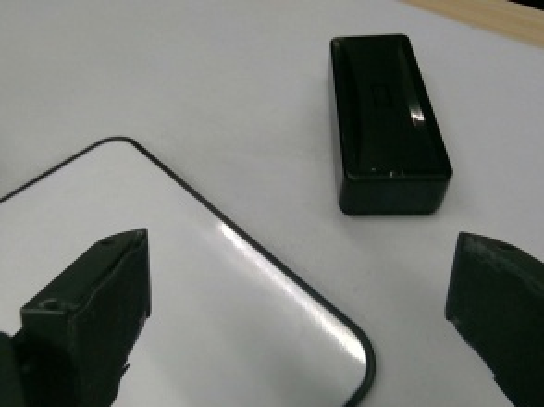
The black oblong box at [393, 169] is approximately 4.8 cm in width.
